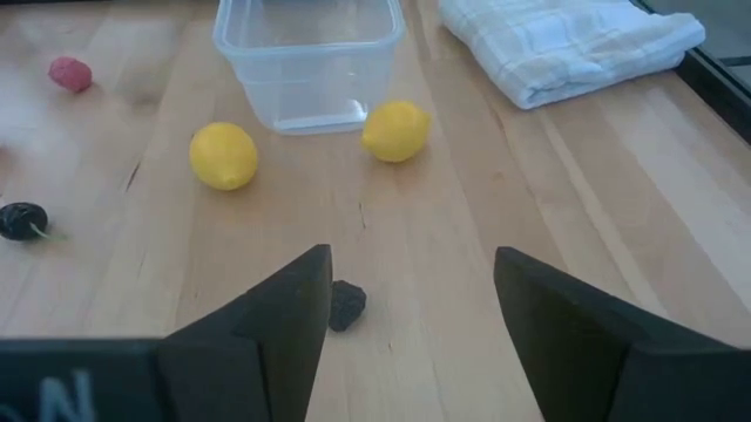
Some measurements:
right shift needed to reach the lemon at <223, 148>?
no
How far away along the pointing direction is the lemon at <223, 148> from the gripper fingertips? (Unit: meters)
0.151 meters
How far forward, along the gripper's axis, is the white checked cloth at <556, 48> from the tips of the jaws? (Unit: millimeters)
252 millimeters
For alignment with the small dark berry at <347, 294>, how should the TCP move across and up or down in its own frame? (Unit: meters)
0.027 meters left, 0.062 meters down
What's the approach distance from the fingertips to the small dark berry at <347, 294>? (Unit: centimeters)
8.6 centimeters
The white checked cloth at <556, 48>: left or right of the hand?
right
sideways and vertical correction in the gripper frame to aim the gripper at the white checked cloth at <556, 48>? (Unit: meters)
0.140 meters right, 0.071 meters up
